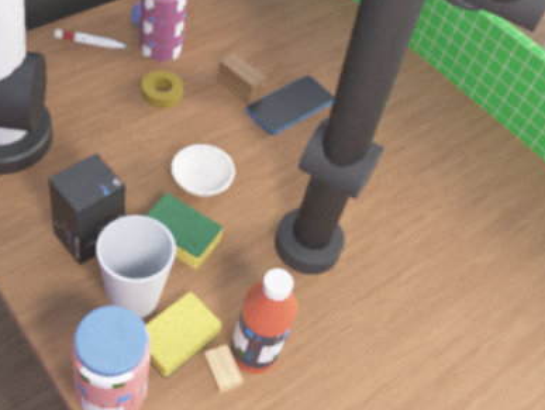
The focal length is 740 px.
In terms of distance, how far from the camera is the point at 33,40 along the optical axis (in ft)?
3.87

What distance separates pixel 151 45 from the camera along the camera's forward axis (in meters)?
1.17

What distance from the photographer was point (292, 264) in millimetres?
993

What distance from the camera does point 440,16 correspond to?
4.077ft

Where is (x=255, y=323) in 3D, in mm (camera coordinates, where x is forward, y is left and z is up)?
(815, 19, -129)

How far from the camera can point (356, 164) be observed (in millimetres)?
840

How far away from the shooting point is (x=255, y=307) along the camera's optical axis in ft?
2.66

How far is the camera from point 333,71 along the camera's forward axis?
4.119 feet

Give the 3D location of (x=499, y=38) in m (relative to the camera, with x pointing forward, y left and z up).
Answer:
(1.173, -0.355, 0.261)

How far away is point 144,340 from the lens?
29.89 inches

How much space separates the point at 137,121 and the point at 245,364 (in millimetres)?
423

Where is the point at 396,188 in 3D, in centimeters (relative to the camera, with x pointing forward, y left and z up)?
(112.4, -18.5, 2.6)

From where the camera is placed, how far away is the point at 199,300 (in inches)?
36.24
